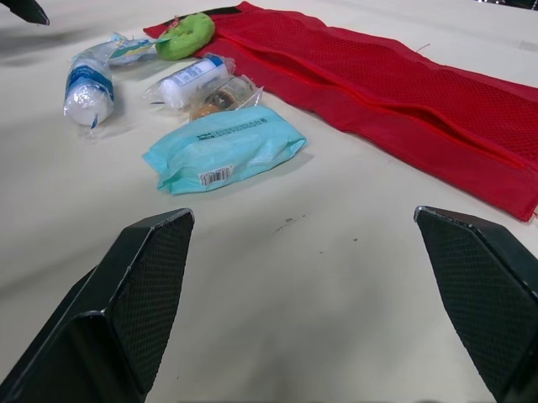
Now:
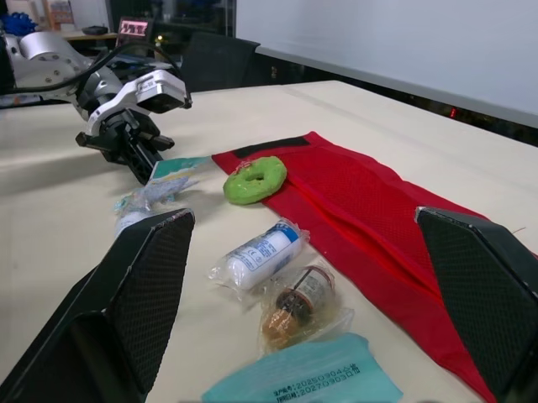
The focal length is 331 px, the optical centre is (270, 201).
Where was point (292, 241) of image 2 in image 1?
[217, 65]
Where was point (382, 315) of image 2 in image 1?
[299, 109]
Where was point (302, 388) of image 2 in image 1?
[219, 133]
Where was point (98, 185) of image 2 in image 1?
[32, 62]
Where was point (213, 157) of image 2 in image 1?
[145, 30]
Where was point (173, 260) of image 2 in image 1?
on the gripper
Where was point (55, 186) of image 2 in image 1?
out of view
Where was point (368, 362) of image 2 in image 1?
[275, 117]
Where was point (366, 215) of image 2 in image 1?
[290, 50]
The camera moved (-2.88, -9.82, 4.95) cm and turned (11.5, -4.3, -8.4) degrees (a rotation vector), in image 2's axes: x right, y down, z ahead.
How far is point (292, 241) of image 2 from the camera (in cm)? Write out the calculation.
Match in image 1: (217, 65)
Lens distortion: small
Corrected for the turn = (217, 65) rotated by (-11.5, 4.3, 8.4) degrees = (259, 134)
Parallax in y = 134 - 241 = -107 px
Pixels from centre = 134 - 201 = -67 px
Depth = (focal length * move down - pixels from centre * move ahead) / parallax = (331 * (-9.82) - (-67) * 4.95) / (-107) = (-3250.42 - (-331.65)) / (-107) = -2918.77 / (-107) = 27.3 cm
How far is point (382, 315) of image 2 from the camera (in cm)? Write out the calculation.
Match in image 1: (299, 109)
Lens distortion: small
Corrected for the turn = (299, 109) rotated by (-11.5, 4.3, 8.4) degrees = (331, 184)
Parallax in y = 184 - 315 = -131 px
Pixels from centre = 184 - 201 = -17 px
Depth = (focal length * move down - pixels from centre * move ahead) / parallax = (331 * (-9.82) - (-17) * 4.95) / (-131) = (-3250.42 - (-84.15)) / (-131) = -3166.27 / (-131) = 24.2 cm
